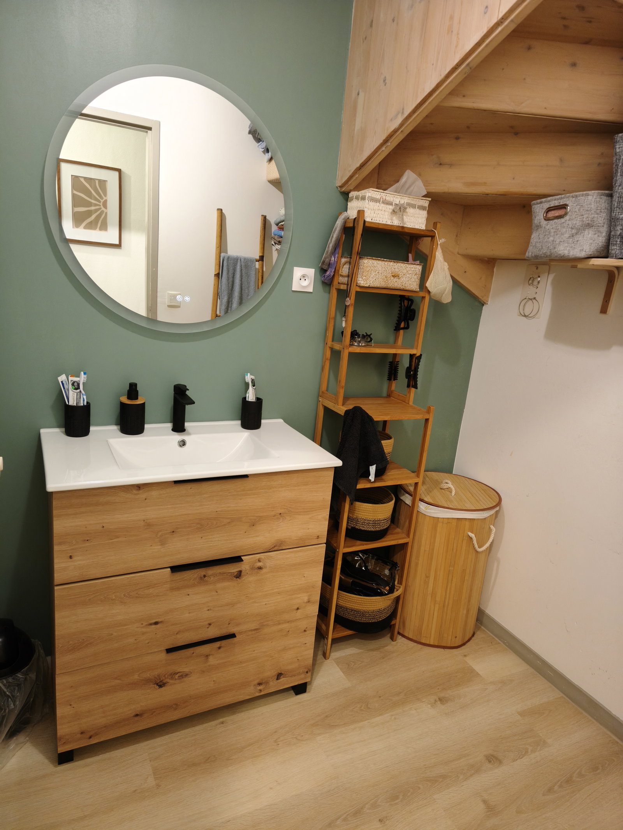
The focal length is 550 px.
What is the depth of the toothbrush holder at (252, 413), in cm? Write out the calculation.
Edges: (256, 397), (255, 429)
Physical size: about 11.4 cm
Apparent size = sqrt((256 - 255)^2 + (429 - 397)^2) = 32 px
Distance = focal length * physical size / apparent size = 550 * 11.4 / 32 = 195.9 cm
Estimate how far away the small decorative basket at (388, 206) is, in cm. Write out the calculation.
Edges: (347, 201), (427, 213)
Physical size: about 27.9 cm
Apparent size = sqrt((427 - 347)^2 + (213 - 201)^2) = 81 px
Distance = focal length * physical size / apparent size = 550 * 27.9 / 81 = 189.4 cm
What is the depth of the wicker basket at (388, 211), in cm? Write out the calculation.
Edges: (347, 201), (427, 214)
Physical size: about 28.0 cm
Apparent size = sqrt((427 - 347)^2 + (214 - 201)^2) = 81 px
Distance = focal length * physical size / apparent size = 550 * 28.0 / 81 = 190.1 cm
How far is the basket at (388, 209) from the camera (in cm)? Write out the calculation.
Edges: (347, 202), (427, 214)
Physical size: about 28.1 cm
Apparent size = sqrt((427 - 347)^2 + (214 - 202)^2) = 81 px
Distance = focal length * physical size / apparent size = 550 * 28.1 / 81 = 190.8 cm
